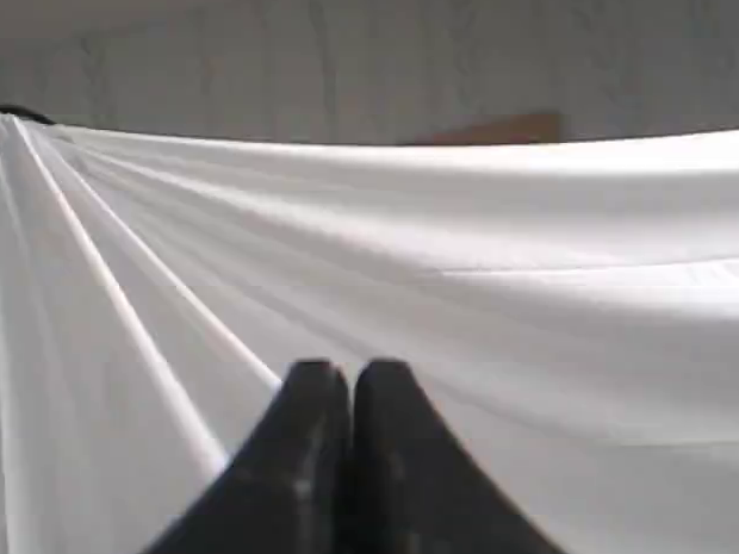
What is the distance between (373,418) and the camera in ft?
0.331

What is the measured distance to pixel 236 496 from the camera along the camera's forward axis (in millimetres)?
86

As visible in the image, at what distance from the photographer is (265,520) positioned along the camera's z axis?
0.082 metres

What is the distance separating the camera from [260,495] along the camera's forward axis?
0.086 m

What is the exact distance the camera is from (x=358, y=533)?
10.3 cm
